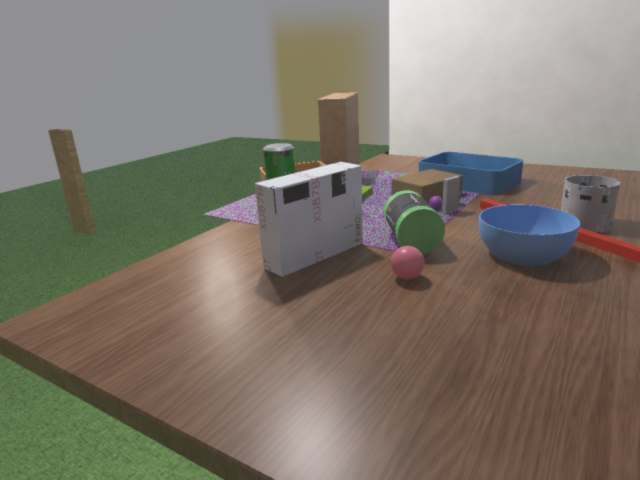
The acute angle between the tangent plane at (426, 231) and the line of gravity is 0°.
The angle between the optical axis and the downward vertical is 69°.
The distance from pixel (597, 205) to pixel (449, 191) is 0.225 metres.
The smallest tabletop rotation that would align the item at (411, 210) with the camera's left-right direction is 86°.
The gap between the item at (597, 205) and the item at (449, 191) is 0.164 metres.
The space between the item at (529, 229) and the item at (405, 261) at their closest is 0.101 metres.
